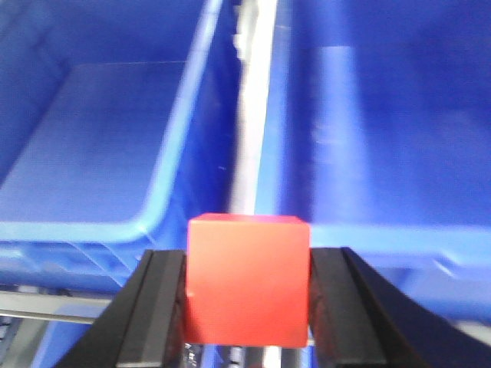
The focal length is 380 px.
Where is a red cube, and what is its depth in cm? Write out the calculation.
Position in the image: (247, 280)
Edges: (186, 278), (309, 282)
Apparent size = √((309 - 186)² + (282 - 278)²) = 123 px
Actual size ≈ 3.2 cm
Distance = focal length × actual size / apparent size = 380 × 3.2 / 123 = 9.9 cm
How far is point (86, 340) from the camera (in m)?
0.073
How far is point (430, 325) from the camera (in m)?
0.071
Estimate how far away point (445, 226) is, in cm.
40.8
